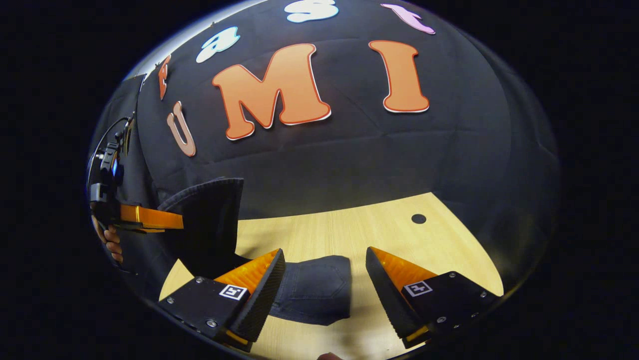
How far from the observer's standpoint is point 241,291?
6.5 cm

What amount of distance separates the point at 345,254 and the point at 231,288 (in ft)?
1.218

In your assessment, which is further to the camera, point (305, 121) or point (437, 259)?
point (305, 121)

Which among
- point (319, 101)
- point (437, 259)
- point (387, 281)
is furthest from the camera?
point (319, 101)

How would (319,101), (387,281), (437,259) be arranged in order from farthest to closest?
(319,101) → (437,259) → (387,281)

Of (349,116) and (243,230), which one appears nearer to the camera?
(349,116)

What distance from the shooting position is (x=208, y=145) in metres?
0.486

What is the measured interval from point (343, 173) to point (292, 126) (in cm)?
23.6

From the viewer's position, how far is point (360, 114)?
1.328 ft

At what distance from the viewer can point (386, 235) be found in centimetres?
42.0

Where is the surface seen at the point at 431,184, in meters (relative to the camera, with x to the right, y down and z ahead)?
(0.436, 0.001, 0.517)

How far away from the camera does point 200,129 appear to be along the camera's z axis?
447 millimetres

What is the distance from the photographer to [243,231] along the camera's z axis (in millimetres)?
581

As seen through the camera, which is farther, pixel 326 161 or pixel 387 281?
pixel 326 161

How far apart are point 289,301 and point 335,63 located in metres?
0.672

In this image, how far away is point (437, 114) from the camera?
36.5 centimetres

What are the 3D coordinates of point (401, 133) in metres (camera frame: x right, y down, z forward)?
(0.249, -0.175, 0.422)

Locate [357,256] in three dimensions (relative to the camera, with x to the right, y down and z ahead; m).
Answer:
(0.096, 0.214, 0.368)

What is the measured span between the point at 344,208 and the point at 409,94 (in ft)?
1.666

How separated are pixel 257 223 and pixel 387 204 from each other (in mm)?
529

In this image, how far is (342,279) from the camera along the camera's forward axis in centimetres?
29.6

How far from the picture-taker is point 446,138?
1.329 ft

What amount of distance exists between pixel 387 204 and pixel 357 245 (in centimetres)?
23.6
